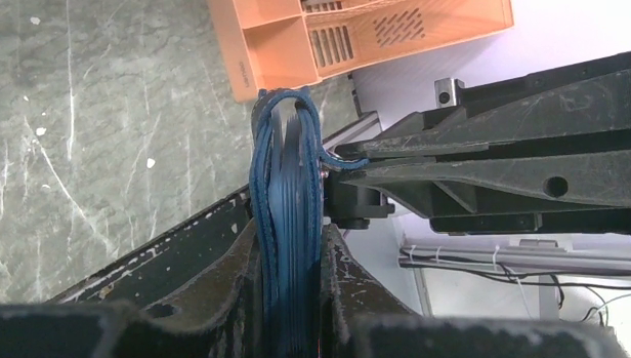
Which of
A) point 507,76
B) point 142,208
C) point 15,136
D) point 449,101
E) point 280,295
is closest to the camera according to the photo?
point 280,295

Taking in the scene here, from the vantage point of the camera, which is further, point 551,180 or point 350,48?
point 350,48

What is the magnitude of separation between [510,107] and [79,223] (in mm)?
373

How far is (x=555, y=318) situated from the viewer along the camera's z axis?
2.551 feet

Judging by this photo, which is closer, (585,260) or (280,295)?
(280,295)

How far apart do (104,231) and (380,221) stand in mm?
533

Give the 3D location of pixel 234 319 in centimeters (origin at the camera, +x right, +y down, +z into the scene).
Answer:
(-1.3, 2.3, 7.1)

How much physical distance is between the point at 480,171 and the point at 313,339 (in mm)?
86

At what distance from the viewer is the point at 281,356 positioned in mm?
120

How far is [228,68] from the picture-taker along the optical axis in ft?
1.784

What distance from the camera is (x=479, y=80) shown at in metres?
0.718

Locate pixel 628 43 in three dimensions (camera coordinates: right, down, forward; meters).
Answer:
(0.428, -0.185, 0.594)

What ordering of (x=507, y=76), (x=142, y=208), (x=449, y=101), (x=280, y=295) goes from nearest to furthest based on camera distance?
1. (x=280, y=295)
2. (x=449, y=101)
3. (x=142, y=208)
4. (x=507, y=76)

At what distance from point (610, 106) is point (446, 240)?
0.743m

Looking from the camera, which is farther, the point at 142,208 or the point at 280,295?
the point at 142,208

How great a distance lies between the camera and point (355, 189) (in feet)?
1.767

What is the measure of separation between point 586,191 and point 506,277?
69.6 cm

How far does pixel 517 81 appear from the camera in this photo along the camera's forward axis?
0.196 metres

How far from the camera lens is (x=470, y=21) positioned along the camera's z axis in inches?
26.15

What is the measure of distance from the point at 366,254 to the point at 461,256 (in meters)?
0.191

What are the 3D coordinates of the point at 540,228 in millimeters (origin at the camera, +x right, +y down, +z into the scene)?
(102, 22, 198)

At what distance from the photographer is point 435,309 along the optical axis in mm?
1089

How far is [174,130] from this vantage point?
48.3 cm
